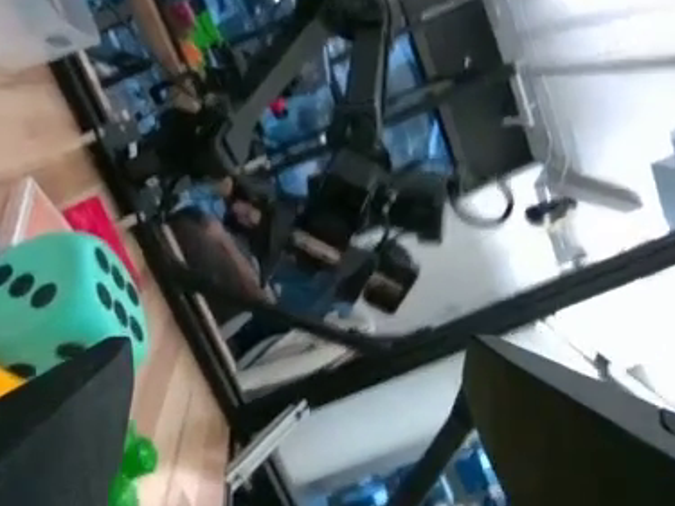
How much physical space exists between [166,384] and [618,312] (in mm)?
3875

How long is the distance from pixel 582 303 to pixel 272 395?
0.413m

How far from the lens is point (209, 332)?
0.765 meters

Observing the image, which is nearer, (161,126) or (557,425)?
(557,425)

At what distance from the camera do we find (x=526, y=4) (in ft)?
14.242

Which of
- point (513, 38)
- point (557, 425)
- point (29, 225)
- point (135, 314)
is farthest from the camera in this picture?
point (513, 38)

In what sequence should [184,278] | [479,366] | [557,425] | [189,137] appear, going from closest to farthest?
[557,425] < [479,366] < [189,137] < [184,278]

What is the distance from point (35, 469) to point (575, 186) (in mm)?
4792

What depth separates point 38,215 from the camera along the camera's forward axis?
41.7 cm

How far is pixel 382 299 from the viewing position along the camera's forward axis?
0.542 m

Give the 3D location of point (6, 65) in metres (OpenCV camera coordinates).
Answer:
(-0.306, -0.174, 0.501)

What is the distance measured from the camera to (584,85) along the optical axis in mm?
4110

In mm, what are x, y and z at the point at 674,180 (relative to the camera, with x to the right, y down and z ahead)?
(1643, -355, 3126)

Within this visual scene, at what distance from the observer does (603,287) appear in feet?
2.544

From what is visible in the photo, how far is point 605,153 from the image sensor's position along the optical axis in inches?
162.94

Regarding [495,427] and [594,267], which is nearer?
[495,427]

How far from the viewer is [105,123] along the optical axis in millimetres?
694

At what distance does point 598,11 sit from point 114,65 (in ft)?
9.534

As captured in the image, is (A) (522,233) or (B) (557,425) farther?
(A) (522,233)

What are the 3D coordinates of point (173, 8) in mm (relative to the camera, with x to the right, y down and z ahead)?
(-619, -924, 2136)

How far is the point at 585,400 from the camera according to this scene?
81mm

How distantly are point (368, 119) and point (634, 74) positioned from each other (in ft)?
11.867

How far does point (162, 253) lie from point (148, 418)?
244 millimetres
